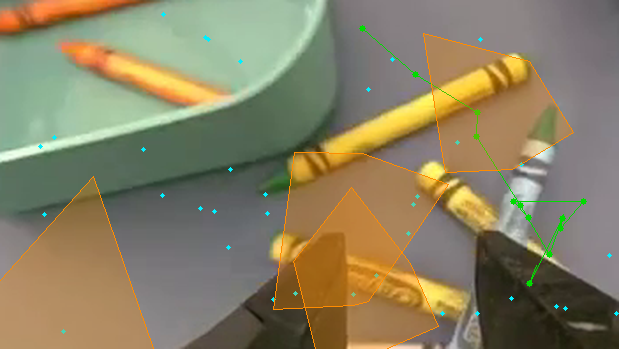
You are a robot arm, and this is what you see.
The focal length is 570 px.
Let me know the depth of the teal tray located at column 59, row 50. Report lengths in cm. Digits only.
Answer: 21.6
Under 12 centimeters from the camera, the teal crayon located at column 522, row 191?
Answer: No.
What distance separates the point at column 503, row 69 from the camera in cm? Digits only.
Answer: 16.8
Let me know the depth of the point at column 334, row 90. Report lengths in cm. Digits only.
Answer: 17.8
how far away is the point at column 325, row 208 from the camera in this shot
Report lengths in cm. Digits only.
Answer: 17.7
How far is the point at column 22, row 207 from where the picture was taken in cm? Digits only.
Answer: 18.0
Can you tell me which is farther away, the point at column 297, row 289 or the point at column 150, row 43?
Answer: point at column 150, row 43
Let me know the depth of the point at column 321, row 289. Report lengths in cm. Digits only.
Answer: 8.0
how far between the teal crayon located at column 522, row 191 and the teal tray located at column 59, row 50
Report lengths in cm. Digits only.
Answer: 16.9
